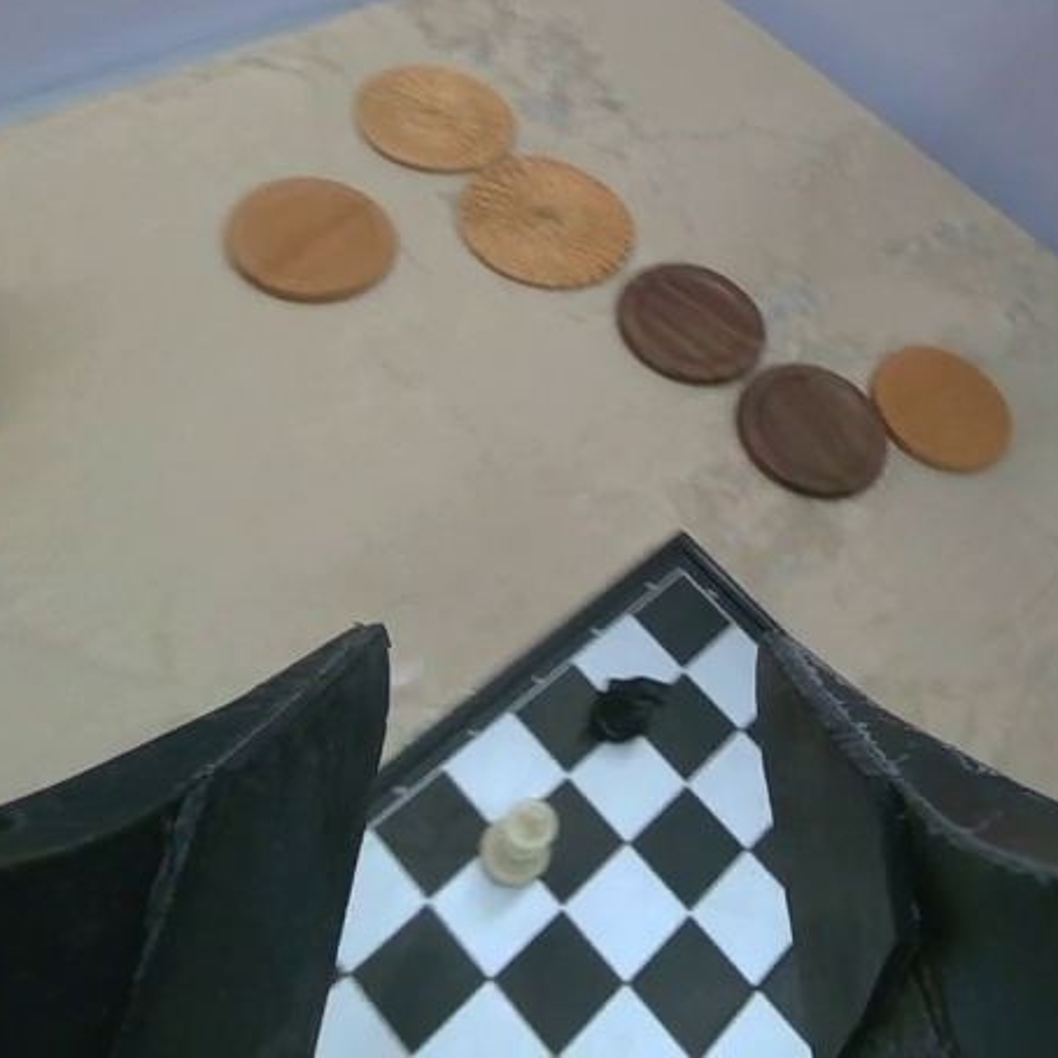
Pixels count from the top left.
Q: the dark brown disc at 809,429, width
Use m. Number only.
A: 0.087
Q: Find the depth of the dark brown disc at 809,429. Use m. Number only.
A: 0.513
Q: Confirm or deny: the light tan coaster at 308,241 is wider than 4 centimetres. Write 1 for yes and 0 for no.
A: 1
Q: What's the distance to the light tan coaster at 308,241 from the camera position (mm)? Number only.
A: 500
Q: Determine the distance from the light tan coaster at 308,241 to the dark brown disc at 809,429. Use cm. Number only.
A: 29.8
